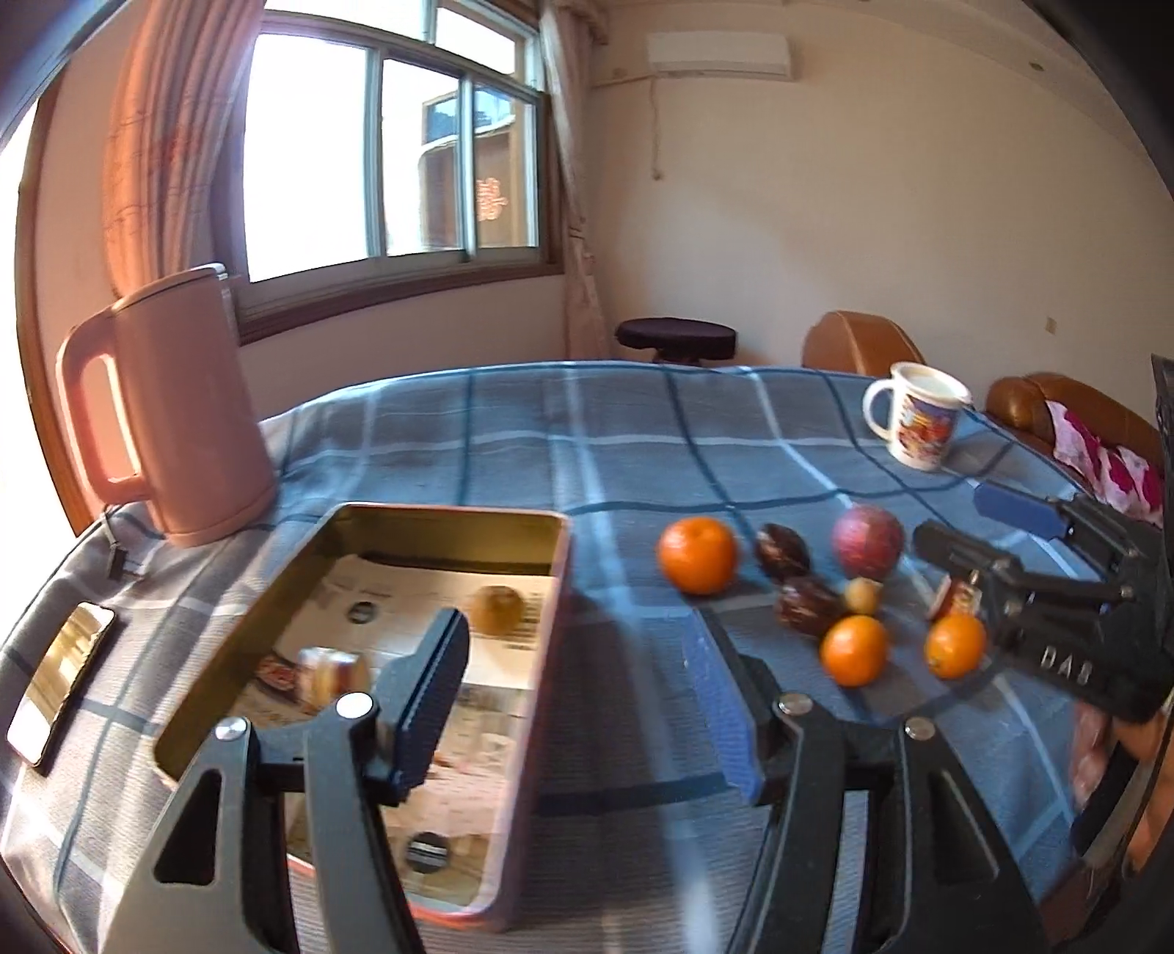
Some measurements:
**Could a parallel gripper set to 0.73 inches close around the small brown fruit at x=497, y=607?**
no

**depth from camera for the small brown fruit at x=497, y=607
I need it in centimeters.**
The depth is 22.1 centimeters.

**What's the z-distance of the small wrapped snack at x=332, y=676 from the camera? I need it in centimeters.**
It's about 15.9 centimeters away.

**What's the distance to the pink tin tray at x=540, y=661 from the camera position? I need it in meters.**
It's roughly 0.153 meters from the lens.

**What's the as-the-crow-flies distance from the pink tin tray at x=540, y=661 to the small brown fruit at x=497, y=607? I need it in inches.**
Roughly 2.9 inches.

